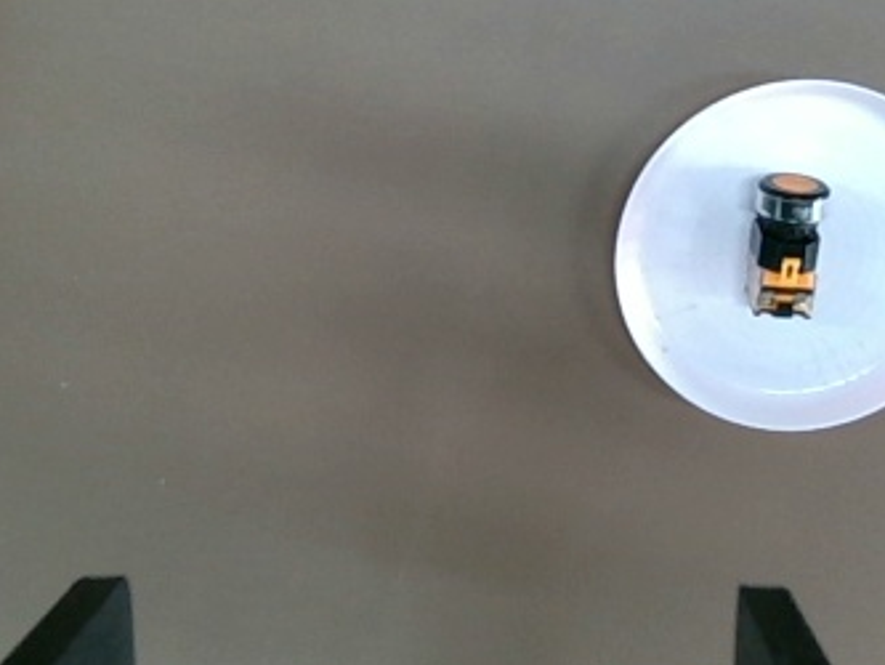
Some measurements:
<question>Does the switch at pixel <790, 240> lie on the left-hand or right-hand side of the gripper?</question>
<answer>Confirmed: right.</answer>
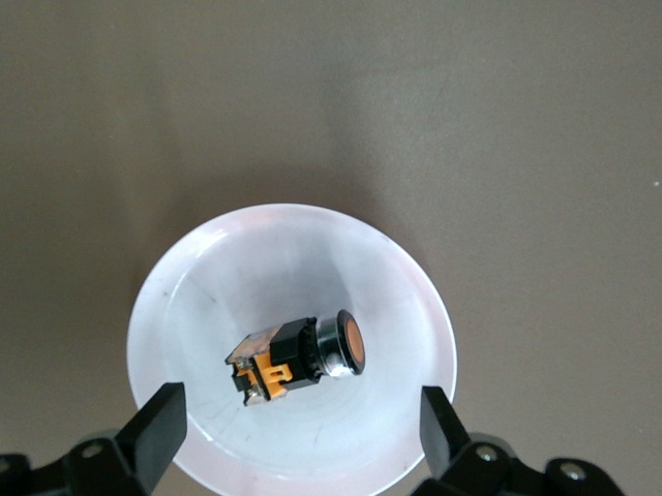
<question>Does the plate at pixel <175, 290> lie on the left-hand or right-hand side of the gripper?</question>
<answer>Confirmed: left.</answer>
